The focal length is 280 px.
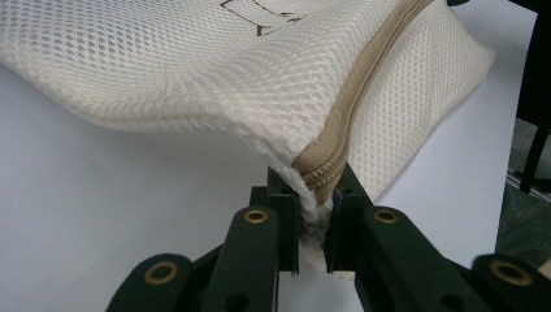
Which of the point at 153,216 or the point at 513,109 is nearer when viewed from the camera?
the point at 153,216

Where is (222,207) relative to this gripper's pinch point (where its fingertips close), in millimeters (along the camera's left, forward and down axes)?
(35, 20, 17)

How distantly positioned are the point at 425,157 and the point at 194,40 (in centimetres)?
16.5

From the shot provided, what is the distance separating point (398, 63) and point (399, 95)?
20 millimetres

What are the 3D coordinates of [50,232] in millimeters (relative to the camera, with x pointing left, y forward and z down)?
(90, 111, 30)

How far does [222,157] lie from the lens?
14.5 centimetres

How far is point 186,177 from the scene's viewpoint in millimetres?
138

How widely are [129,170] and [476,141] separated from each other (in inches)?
8.85

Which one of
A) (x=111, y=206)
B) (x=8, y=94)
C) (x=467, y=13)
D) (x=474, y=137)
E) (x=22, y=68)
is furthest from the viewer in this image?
(x=467, y=13)

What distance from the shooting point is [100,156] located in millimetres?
135

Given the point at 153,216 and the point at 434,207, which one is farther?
the point at 434,207

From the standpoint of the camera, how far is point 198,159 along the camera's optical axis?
0.146m

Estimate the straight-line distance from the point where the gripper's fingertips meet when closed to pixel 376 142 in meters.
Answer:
0.048

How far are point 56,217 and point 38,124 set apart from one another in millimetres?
54

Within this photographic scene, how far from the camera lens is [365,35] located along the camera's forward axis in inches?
4.95

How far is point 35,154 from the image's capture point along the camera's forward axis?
0.423ft

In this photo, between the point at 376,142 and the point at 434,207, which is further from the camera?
the point at 434,207

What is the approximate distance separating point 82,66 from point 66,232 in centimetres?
6.7

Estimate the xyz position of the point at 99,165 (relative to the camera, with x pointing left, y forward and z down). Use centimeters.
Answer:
(8.3, 13.2, 0.4)

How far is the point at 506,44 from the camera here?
0.304 meters

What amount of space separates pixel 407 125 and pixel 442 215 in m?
0.055

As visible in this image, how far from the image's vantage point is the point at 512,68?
27.5cm

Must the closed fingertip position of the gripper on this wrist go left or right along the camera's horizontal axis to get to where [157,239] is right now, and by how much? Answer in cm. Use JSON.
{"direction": "left", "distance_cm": 5.9}

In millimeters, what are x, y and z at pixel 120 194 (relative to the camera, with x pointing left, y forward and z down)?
(70, 126, 17)

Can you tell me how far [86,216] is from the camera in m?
0.118

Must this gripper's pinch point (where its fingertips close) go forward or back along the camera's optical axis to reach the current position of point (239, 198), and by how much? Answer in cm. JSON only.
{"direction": "forward", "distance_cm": 2.5}

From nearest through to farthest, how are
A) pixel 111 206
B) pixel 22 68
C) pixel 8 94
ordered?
1. pixel 22 68
2. pixel 111 206
3. pixel 8 94
